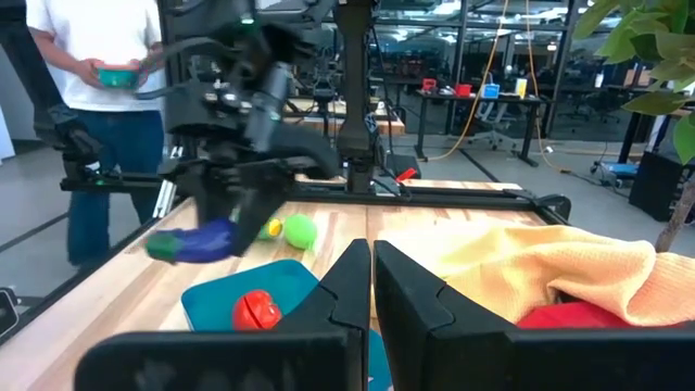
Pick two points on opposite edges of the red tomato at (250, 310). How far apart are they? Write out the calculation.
Real size ~ 4.5 cm
Opposite edges: (232, 310), (279, 310)
Size in pixels = 279 - 232 = 47 px
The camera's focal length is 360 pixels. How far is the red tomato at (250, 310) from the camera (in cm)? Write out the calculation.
Distance from the camera = focal length * real size / size in pixels = 360 * 4.5 / 47 = 34.5 cm
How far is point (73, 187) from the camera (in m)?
0.756
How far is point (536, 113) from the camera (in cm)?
437.3
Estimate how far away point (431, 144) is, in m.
4.812
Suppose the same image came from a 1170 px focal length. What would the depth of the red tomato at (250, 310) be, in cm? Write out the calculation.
Distance from the camera = focal length * real size / size in pixels = 1170 * 4.5 / 47 = 112.0 cm
